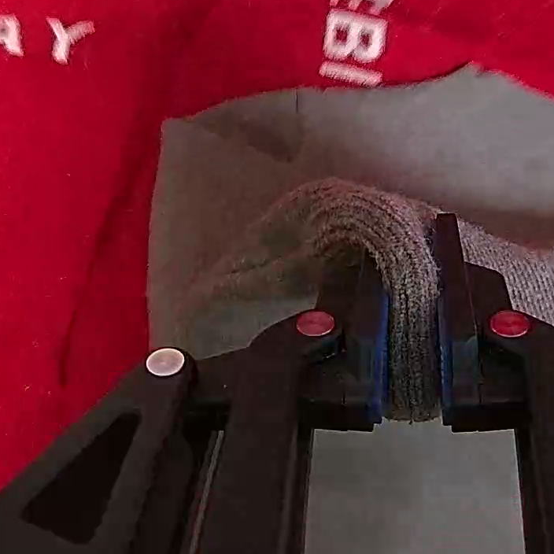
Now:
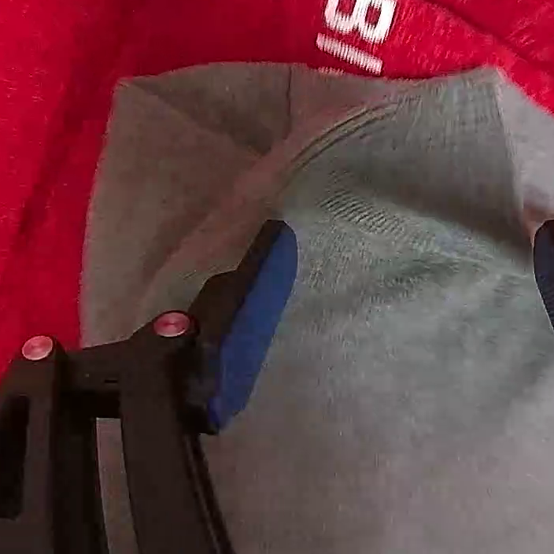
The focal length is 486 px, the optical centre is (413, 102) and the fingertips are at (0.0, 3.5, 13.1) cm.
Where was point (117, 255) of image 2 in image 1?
[178, 257]
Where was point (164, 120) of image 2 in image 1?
[200, 145]
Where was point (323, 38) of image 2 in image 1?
[326, 64]
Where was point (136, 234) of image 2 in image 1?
[192, 238]
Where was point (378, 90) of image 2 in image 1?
[378, 98]
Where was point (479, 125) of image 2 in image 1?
[467, 115]
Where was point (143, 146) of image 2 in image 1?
[190, 169]
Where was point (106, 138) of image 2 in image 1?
[159, 167]
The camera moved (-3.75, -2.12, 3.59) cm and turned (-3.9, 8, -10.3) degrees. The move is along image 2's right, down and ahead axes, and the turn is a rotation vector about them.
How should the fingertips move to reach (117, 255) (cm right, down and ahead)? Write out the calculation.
Match in image 1: (178, 257)
Lens distortion: too large to triangulate
Estimated depth ≈ 12.9 cm
Right of the camera ≈ -9.5 cm
Down from the camera ≈ 4.9 cm
Offset = (right, down, depth) − fingertips = (-9.5, 4.9, 12.9) − (0.0, 3.5, 13.1) = (-9.5, 1.4, -0.2) cm
If I closed now, would that point be between the fingertips? no
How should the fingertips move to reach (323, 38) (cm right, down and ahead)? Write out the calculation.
Match in image 1: (326, 64)
Lens distortion: small
Without the rotation = (326, 64) rotated by (3.9, -8, 10.3) degrees = (265, 7)
Shift in x = 265 − 323 = -58 px
Pixels from centre = 265 − 413 = -148 px
Depth = (focal length × move right − pixels from centre × move ahead) ÷ shift = (486 × (-3.75) − (-148) × 3.59) ÷ (-58) = (-1822.5 − (-531.32)) ÷ (-58) = -1291.18 ÷ (-58) = 22.3 cm
Right of the camera = (x − centre x) × depth ÷ focal length = (323 − 413) × 22.3 ÷ 486 = -4.1 cm
Down from the camera = (y − centre y) × depth ÷ focal length = (38 − 102) × 22.3 ÷ 486 = -2.9 cm
Offset = (right, down, depth) − fingertips = (-4.1, -2.9, 22.3) − (0.0, 3.5, 13.1) = (-4.1, -6.4, 9.2) cm
If I closed now, would that point be between the fingertips? no
